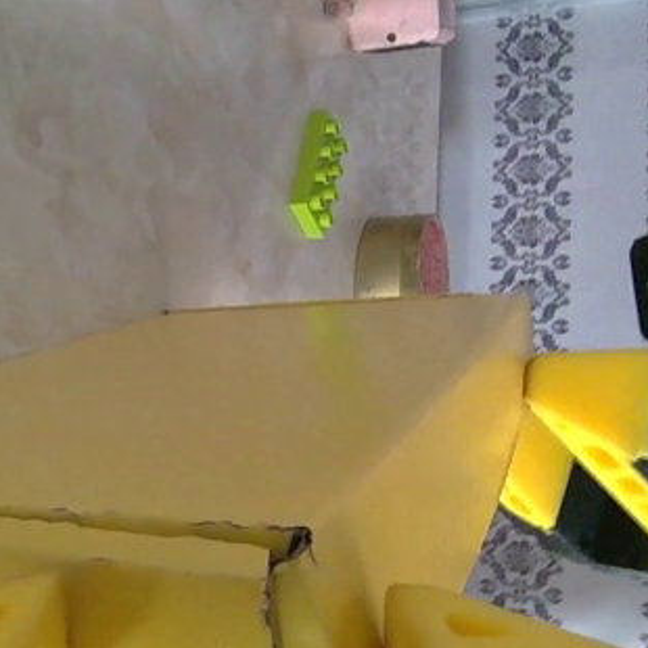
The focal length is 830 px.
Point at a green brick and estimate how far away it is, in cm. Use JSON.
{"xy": [320, 172], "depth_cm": 43.1}
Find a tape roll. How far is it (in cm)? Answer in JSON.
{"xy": [404, 258], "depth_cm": 51.3}
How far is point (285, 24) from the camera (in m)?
0.418
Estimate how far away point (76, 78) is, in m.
0.265
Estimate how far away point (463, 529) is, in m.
0.150
